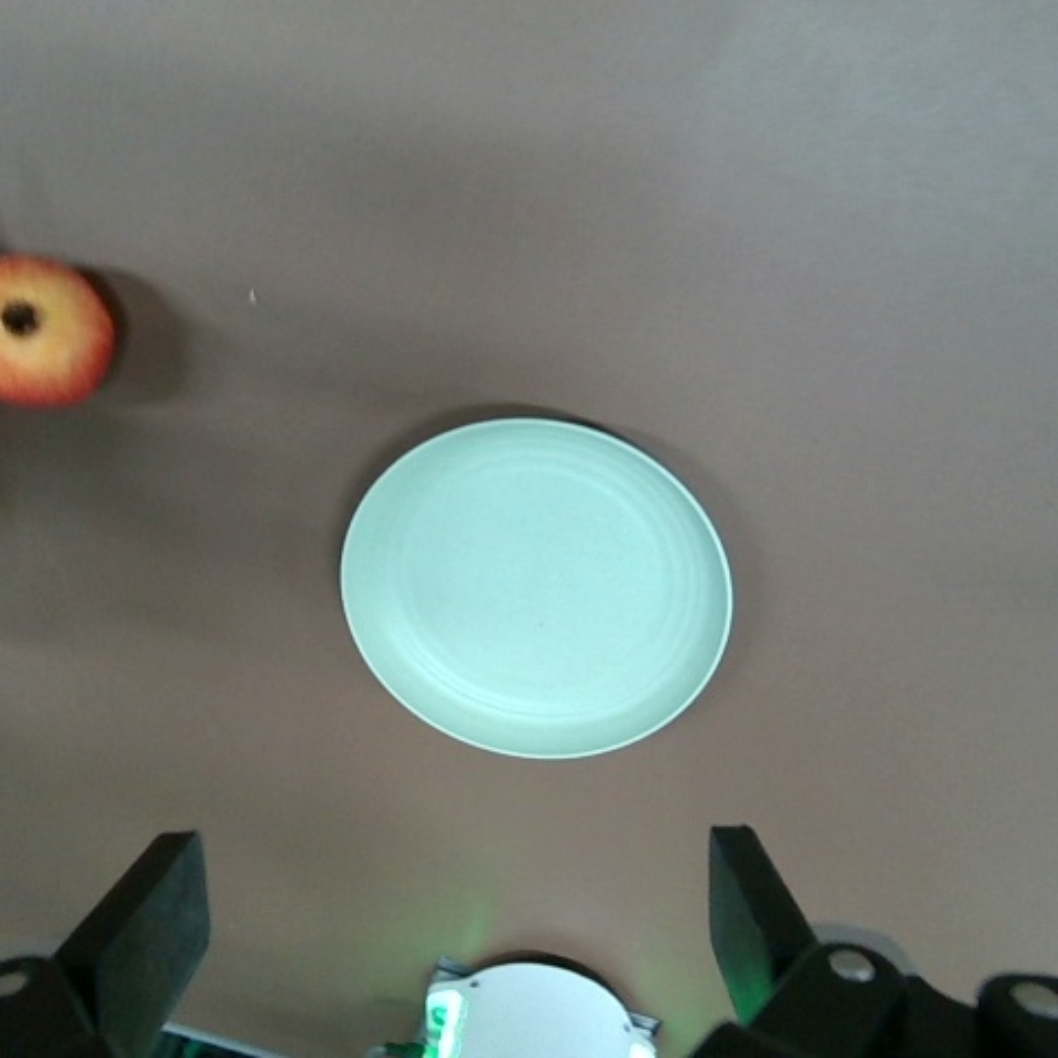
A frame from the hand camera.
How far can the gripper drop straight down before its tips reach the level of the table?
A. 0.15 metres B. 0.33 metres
B

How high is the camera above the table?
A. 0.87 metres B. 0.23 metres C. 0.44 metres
C

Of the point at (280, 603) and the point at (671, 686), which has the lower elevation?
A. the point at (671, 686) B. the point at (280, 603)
B

